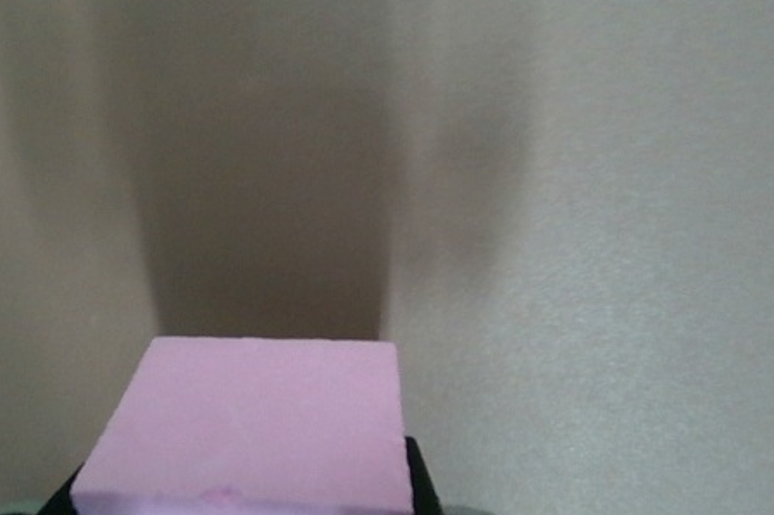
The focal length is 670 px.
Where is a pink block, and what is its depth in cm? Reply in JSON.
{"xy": [240, 491], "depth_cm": 11.2}
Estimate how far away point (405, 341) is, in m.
0.192
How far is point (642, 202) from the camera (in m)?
0.168
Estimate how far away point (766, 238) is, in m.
0.164
